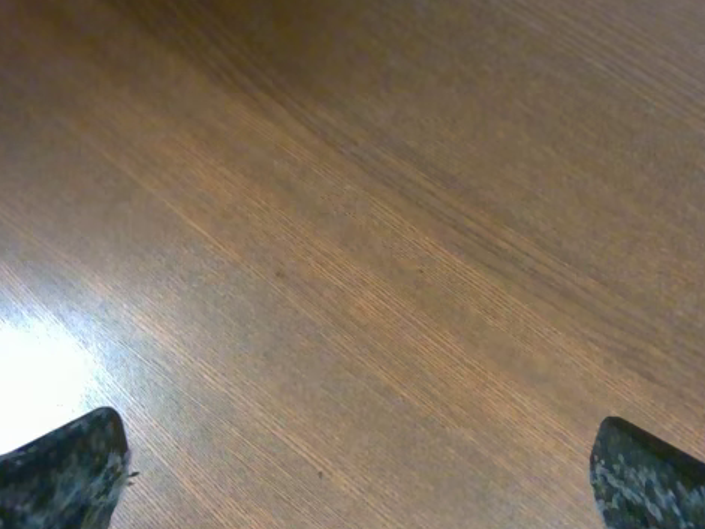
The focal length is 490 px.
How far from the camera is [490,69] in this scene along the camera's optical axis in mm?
361

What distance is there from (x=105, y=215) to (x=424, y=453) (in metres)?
0.284

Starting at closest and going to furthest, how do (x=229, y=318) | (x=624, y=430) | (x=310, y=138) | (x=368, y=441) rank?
(x=624, y=430) < (x=368, y=441) < (x=229, y=318) < (x=310, y=138)

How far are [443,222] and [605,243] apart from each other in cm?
11.0

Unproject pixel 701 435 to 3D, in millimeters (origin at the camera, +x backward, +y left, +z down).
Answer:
(-288, -215, 105)

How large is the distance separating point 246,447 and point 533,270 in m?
0.223

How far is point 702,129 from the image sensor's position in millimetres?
333

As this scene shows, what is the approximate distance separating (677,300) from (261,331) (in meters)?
0.277

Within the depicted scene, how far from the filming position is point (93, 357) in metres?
0.343

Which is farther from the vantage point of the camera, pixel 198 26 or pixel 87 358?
pixel 198 26

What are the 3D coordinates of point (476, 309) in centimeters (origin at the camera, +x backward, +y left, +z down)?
(-32.1, -8.3, 3.0)

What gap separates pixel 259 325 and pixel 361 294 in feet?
0.239

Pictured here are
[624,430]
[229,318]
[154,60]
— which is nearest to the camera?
[624,430]

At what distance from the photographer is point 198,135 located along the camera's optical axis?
1.225ft

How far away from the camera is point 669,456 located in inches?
2.89

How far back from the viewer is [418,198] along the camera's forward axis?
34.4 centimetres

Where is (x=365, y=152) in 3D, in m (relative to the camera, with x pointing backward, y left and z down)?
(-0.356, -0.010, -0.082)

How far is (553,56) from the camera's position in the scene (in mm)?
358

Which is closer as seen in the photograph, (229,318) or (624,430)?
(624,430)

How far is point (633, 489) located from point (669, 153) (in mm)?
327

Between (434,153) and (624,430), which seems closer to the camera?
(624,430)

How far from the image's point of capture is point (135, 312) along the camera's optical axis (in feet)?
1.138

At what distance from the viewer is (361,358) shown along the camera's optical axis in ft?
1.057
